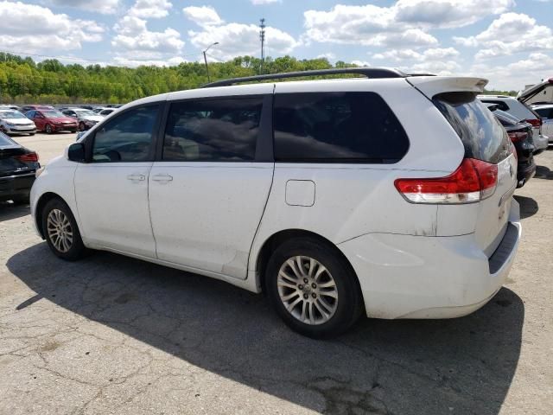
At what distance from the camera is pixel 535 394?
8.20 ft

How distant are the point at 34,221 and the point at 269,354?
3.52 m

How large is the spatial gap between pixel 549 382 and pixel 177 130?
3.19 meters

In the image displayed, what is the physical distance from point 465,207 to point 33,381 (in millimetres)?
2851

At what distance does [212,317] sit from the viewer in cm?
355

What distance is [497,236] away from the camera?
2.99 metres

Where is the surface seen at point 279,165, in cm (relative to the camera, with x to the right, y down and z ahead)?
(2, -29, 308)

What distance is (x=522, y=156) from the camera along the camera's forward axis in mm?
6855

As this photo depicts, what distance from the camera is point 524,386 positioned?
2.57m

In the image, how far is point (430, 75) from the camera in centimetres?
294

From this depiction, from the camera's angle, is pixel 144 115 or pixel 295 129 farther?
pixel 144 115

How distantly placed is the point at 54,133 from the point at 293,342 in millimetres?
30144

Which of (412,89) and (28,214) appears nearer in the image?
(412,89)

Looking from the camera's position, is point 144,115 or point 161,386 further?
point 144,115

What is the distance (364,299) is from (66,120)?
30155 millimetres

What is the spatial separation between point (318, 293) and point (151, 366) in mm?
1219

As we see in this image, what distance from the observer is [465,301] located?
2.62 m

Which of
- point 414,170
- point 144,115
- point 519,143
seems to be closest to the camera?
point 414,170

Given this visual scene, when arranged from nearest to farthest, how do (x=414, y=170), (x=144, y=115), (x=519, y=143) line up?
1. (x=414, y=170)
2. (x=144, y=115)
3. (x=519, y=143)

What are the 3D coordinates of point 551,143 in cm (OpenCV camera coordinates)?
(949, -222, 1510)

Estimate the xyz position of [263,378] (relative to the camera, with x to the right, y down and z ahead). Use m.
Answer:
(-0.08, 1.07, 2.75)

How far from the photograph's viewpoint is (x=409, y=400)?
8.17 ft

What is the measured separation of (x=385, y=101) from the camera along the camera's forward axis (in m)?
2.78
